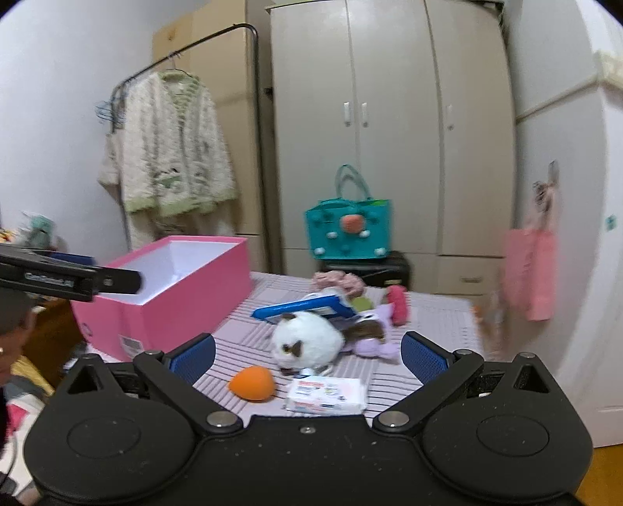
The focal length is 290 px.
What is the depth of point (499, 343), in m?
1.049
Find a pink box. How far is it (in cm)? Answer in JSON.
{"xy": [195, 280], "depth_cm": 39.6}
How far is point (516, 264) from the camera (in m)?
0.846
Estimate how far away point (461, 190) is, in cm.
105.7
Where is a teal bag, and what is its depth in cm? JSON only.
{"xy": [345, 229], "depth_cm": 102.0}
